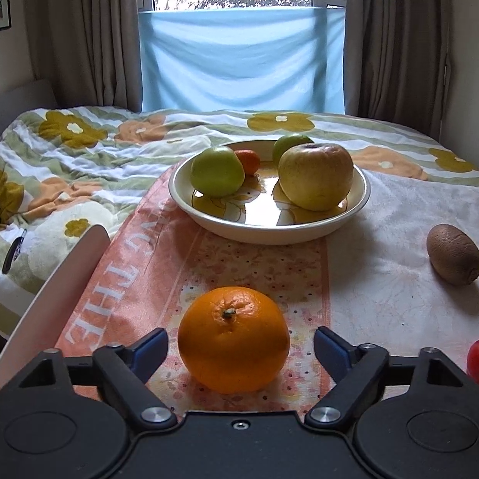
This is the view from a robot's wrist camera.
* **width of the green apple located at (218, 174):** 53 millimetres
* **the green apple located at (218, 174)-the floral quilt located at (62, 172) closer to camera:** the green apple
* **est. distance the floral quilt located at (62, 172) to the kiwi located at (454, 255):** 1081 millimetres
* **measured depth of the green fruit located at (284, 141):** 301 millimetres
* **lens-to-kiwi located at (454, 255) distance:** 191 millimetres
